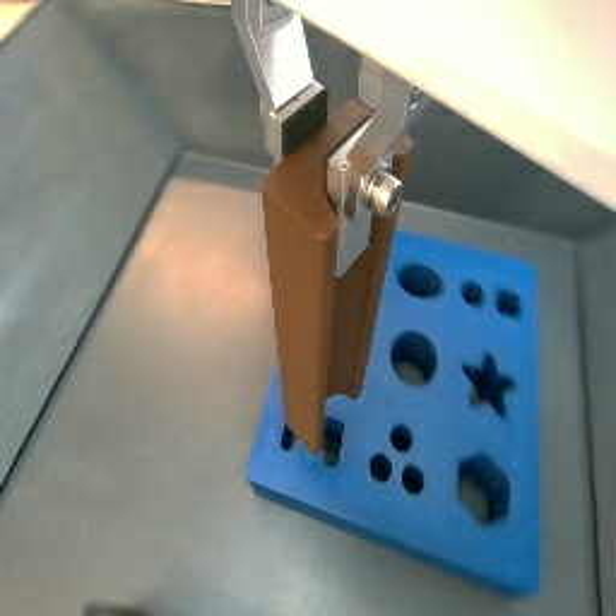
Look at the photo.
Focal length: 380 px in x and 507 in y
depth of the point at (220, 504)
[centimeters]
From the viewpoint of this photo, the point at (220, 504) is 35.1 cm away.
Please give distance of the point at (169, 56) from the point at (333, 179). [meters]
The point at (169, 56) and the point at (333, 179) sit about 0.448 m from each other.
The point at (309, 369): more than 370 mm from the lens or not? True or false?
False.
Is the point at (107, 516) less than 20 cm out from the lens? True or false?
False.
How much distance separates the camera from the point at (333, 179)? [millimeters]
The z-distance from the camera to the point at (333, 179) is 113 mm.
